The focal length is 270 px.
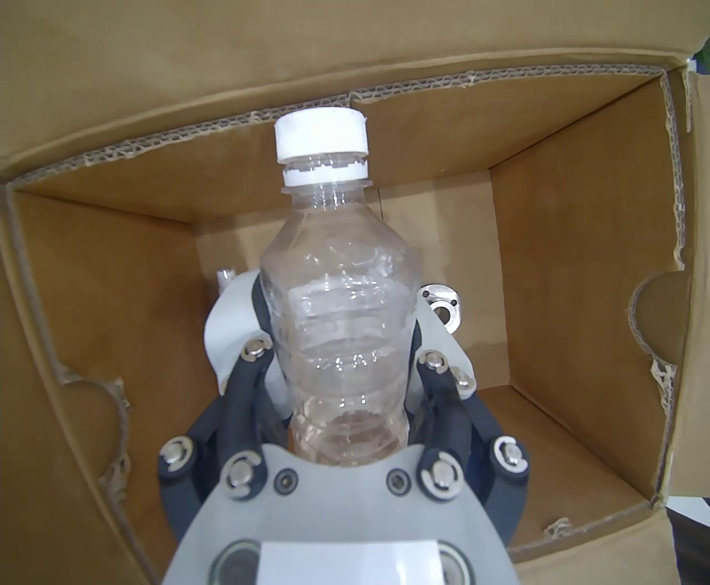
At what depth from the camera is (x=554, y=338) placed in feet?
0.679

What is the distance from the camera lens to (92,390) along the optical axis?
0.123m

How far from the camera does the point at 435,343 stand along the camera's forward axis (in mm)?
104

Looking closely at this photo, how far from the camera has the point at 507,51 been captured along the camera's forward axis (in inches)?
3.78

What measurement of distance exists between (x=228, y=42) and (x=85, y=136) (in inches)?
2.64

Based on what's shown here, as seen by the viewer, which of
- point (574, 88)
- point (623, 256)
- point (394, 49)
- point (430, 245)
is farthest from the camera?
point (430, 245)

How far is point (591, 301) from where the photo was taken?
168 mm

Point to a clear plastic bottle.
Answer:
(338, 277)

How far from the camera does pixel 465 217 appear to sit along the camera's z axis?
0.256 metres

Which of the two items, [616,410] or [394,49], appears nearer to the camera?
[394,49]

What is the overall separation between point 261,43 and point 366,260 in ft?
0.257

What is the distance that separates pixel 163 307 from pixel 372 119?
185 millimetres

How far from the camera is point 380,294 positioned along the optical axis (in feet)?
0.285

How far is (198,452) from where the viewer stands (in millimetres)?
68

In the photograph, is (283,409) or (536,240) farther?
(536,240)

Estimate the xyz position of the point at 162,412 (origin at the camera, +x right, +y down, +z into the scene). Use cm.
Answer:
(-11.9, 7.7, 16.8)

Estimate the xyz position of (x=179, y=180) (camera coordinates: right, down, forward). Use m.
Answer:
(-0.090, -0.063, 0.141)

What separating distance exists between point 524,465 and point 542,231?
0.646ft
